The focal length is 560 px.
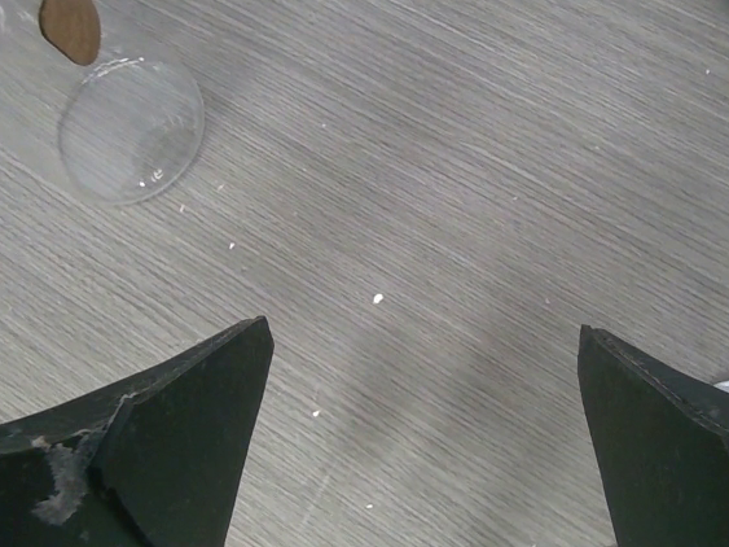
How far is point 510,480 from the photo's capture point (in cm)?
25.1

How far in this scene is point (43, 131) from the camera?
329 millimetres

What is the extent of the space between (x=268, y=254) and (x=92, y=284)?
0.309 feet

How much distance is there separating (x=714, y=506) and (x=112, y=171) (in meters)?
0.317

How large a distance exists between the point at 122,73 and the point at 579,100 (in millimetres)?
249

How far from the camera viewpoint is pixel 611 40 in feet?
0.914

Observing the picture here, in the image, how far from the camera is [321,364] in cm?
27.7

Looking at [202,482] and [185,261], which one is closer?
[202,482]

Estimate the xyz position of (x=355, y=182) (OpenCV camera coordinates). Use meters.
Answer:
(-0.004, -0.047, 0.290)

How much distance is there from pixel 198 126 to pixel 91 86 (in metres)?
0.069

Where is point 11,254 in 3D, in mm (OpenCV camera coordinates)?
(-186, -10, 318)

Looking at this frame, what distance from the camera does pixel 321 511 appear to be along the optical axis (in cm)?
26.4

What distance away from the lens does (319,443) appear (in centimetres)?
27.0

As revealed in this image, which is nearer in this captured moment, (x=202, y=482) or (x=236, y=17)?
(x=202, y=482)

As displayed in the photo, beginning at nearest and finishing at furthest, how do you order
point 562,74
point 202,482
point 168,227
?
1. point 202,482
2. point 562,74
3. point 168,227

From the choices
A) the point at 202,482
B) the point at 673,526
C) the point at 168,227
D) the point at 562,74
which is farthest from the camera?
the point at 168,227

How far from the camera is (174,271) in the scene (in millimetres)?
300

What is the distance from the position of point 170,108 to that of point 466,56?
16.3 centimetres

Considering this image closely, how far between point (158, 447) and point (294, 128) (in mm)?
231

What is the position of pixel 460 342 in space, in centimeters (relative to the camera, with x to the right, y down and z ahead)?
(4.7, 3.3, 26.6)

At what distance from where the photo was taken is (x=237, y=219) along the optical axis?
0.299 meters

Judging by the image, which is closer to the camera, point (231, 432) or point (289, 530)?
point (231, 432)

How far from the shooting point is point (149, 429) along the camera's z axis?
93 millimetres
